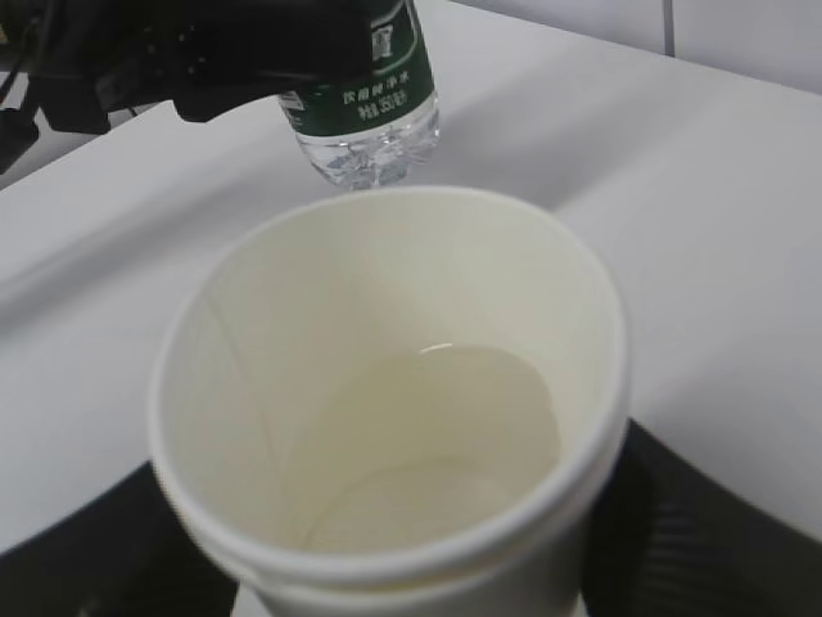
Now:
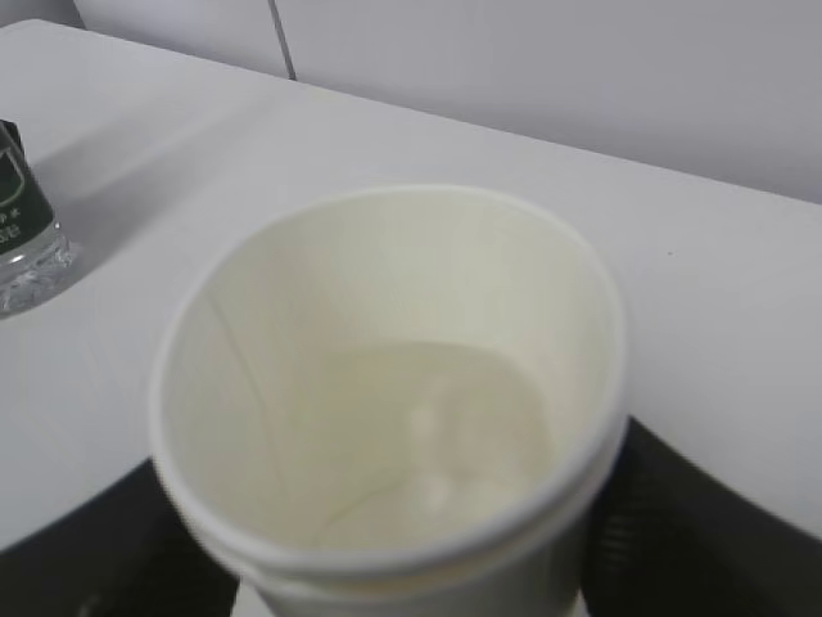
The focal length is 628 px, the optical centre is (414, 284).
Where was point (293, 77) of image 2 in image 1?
[670, 52]
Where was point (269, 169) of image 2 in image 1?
[645, 162]
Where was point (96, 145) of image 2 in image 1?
[456, 122]
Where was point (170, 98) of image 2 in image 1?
[526, 73]
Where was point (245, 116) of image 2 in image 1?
[613, 97]
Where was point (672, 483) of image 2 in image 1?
on the gripper
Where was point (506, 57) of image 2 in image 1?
out of view
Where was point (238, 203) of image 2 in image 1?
[612, 200]
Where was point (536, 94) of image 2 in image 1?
out of view
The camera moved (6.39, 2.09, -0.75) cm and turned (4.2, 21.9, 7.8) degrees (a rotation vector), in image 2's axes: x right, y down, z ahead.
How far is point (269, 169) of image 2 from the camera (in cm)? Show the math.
In image 1: (645, 162)
Lens distortion: small
Without the rotation = (645, 162) rotated by (-4.2, -21.9, -7.8) degrees = (381, 203)
Shift in x = 381 - 269 = 112 px
Pixels from centre = 381 - 414 = -33 px
Depth = (focal length · move right - pixels from centre · move ahead) / shift = (628 · 6.39 - (-33) · (-0.75)) / 112 = (4012.92 - 24.75) / 112 = 3988.17 / 112 = 35.6 cm
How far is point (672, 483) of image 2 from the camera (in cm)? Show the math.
In image 1: it moves with the camera, so can't triangulate
Depth ≈ 7.9 cm
